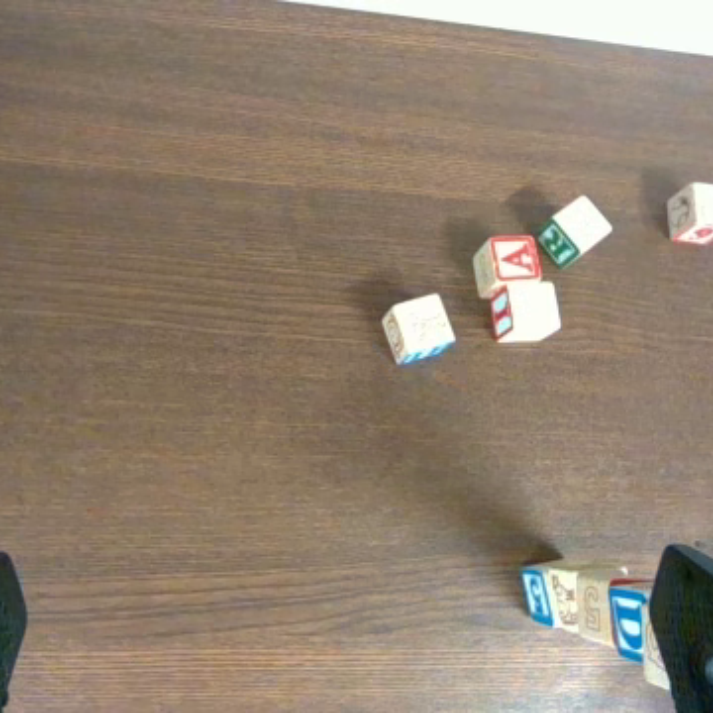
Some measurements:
Suppose you drive the end effector forward by 200 mm. Would you still come up short of the green-printed block? Yes or no?
Answer: yes
Estimate how far the green-printed block sits to the left or right of the gripper tips. Roughly is fine. Reply in plain English.
Answer: Probably 142 mm right.
